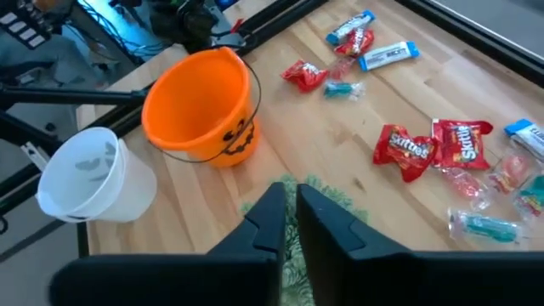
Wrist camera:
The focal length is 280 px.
- For a loop over y counting up from 0 in top-left-origin pixel coordinates, which is reached first, the candy near 410,152 or the red packet near 303,73?
- The red packet.
- To bring the red packet near 303,73 toward the candy near 410,152, should the gripper drag it rightward in the image?
- Yes.
- Would the horizontal pixel coordinate of the centre be smaller than that of the candy near 410,152?
- Yes.
- Suppose the gripper picks items starting from the bottom of the frame and working up. Which of the candy near 410,152 or the red packet near 303,73 does it pick second?
- The red packet.
